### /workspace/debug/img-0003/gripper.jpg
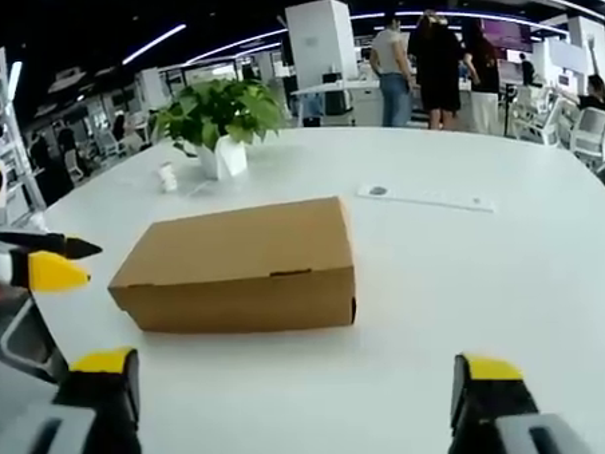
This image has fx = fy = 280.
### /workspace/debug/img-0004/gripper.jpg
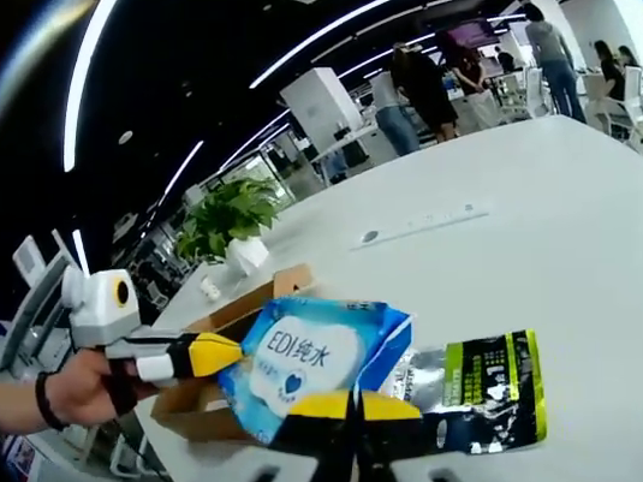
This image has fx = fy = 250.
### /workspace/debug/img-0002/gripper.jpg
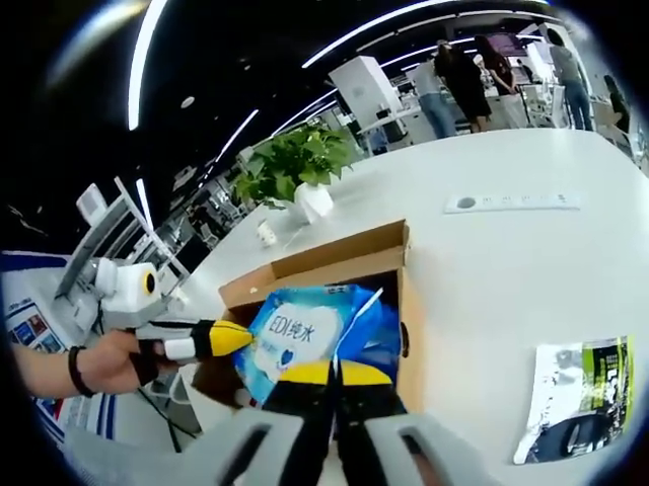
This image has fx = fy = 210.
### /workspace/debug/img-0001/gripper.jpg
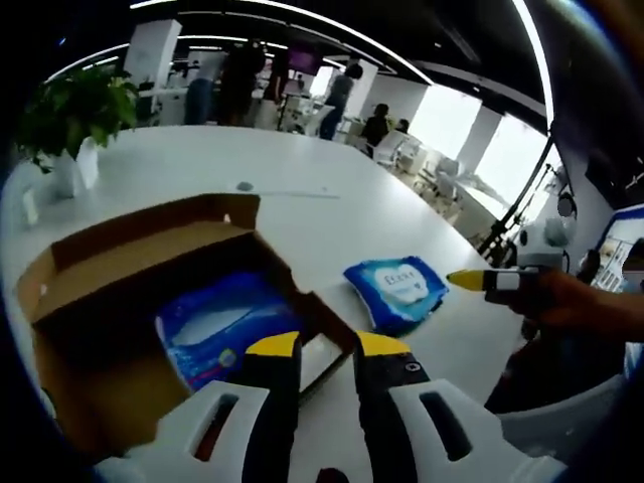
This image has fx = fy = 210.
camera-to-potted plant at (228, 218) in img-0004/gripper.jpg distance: 72.3cm
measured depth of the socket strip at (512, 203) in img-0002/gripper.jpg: 27.9cm
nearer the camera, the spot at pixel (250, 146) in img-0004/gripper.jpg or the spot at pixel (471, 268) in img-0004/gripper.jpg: the spot at pixel (471, 268) in img-0004/gripper.jpg
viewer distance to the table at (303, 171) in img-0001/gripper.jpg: 60.8cm
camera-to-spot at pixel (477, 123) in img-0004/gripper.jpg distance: 219.4cm
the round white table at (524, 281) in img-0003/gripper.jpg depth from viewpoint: 29.5cm
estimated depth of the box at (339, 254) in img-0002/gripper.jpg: 38.5cm
